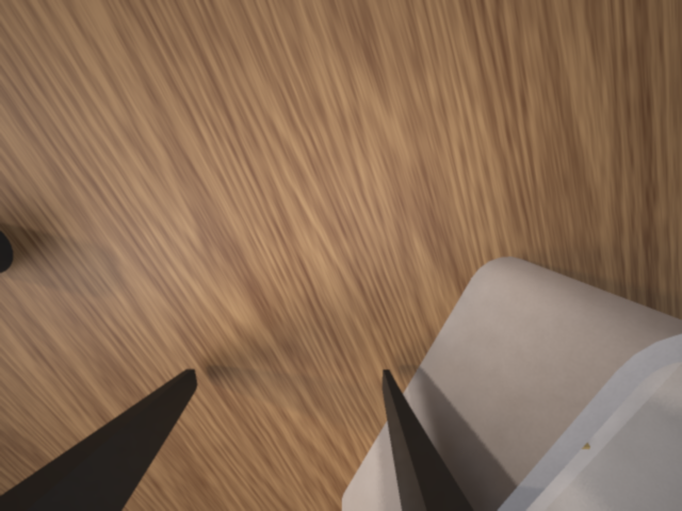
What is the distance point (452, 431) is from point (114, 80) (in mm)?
175

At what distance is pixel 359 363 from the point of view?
0.390 feet

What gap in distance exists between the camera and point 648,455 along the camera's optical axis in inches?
4.59

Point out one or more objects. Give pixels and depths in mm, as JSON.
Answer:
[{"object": "bin", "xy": [545, 399], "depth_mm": 62}]

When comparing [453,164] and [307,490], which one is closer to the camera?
[453,164]

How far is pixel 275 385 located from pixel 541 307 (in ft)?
0.388

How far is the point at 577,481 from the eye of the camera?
0.136 metres

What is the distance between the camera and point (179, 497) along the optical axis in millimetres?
143

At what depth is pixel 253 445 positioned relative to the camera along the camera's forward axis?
13.2 cm

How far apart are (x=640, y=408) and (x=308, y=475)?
0.598 feet

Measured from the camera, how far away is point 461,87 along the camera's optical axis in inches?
3.44

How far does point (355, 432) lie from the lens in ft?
0.429

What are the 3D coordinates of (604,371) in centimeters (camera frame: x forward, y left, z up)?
(5.3, -5.9, -2.6)

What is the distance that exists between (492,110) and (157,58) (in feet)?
0.402

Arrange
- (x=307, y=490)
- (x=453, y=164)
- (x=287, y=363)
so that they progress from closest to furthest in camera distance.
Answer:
(x=453, y=164), (x=287, y=363), (x=307, y=490)

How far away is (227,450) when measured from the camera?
0.133m

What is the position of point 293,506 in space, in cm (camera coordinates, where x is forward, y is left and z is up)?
(14.6, 2.9, -15.3)
